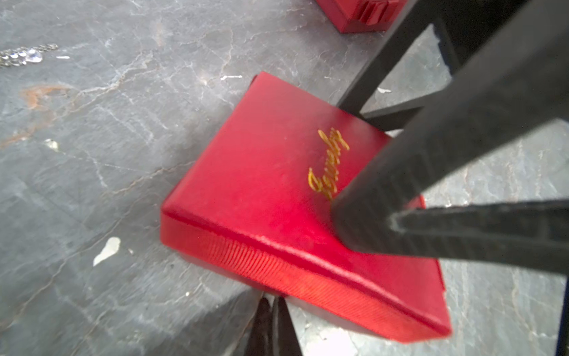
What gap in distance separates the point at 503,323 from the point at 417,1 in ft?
0.566

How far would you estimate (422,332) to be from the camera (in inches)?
2.82

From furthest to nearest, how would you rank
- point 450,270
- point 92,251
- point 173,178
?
1. point 450,270
2. point 173,178
3. point 92,251

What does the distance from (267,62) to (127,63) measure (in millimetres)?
92

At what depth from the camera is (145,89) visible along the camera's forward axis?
0.411 feet

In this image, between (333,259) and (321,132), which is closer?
(333,259)

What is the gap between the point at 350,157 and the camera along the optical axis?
3.82 inches

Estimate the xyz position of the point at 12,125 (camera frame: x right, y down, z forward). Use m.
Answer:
(-0.123, -0.022, 0.095)

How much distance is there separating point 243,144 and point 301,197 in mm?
27

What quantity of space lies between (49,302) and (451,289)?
19.3 centimetres

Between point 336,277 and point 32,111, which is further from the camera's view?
point 32,111

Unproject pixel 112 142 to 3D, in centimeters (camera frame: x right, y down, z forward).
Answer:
(-8.5, -1.6, 10.7)

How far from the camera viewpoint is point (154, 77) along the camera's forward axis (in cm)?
13.0

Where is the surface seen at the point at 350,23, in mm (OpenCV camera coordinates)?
(61, -134, 215)

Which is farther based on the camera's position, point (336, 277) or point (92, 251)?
point (92, 251)

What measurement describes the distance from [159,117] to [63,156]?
0.045m

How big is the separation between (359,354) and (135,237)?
0.367 ft

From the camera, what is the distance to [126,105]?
117mm

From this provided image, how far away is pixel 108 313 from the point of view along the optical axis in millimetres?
81

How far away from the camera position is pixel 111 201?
96 millimetres

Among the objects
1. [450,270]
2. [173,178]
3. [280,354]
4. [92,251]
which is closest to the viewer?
[280,354]

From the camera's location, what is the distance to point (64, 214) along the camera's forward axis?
0.089 meters

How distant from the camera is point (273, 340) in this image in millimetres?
69
